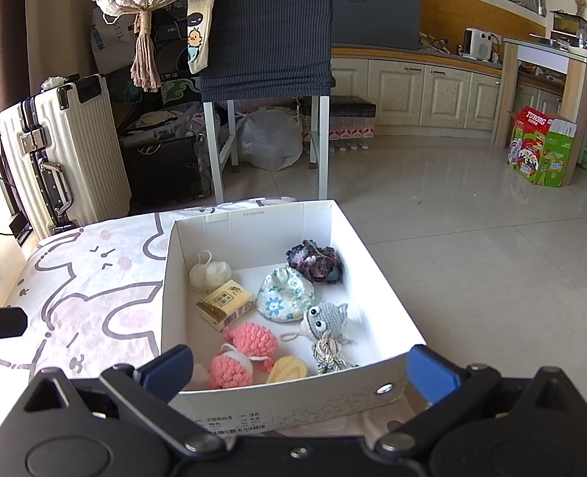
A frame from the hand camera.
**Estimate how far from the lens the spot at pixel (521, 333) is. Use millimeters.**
approx. 629 millimeters

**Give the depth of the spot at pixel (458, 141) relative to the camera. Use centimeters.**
approx. 177.6 centimeters

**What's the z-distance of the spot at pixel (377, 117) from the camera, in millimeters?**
approx. 1733 millimeters

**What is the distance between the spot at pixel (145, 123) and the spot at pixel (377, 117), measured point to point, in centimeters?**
approx. 120.6 centimeters

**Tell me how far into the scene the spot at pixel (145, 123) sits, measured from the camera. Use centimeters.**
approx. 121.2 centimeters

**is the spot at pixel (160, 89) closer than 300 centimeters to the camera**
yes

